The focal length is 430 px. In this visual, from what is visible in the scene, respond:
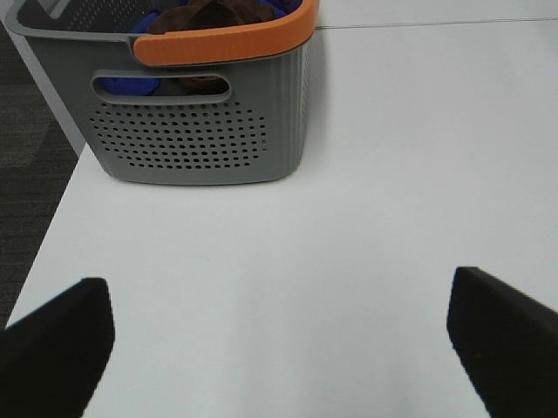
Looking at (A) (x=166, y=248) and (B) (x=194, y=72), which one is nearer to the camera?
(B) (x=194, y=72)

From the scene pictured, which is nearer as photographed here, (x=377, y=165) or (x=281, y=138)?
(x=281, y=138)

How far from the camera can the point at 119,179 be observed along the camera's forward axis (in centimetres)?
50.0

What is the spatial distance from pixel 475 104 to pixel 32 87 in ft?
5.946

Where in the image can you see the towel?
(213, 13)

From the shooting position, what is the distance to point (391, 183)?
476 mm

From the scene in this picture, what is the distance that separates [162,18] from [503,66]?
465 millimetres

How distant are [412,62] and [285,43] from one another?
349mm

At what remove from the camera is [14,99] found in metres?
1.762

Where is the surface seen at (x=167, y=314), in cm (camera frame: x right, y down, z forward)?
(-9.8, 11.2, 38.7)

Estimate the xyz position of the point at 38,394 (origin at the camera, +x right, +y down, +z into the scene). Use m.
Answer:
(-0.047, 0.041, 0.086)

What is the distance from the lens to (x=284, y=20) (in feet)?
1.098

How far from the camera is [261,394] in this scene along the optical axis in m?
0.339

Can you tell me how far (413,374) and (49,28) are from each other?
1.495 feet

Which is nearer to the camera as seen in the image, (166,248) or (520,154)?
(166,248)

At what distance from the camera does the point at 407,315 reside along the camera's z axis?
375 mm

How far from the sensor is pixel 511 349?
0.310 feet

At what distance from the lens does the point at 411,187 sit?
1.543 feet

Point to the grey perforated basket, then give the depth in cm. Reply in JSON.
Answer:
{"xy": [193, 130], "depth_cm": 40.9}
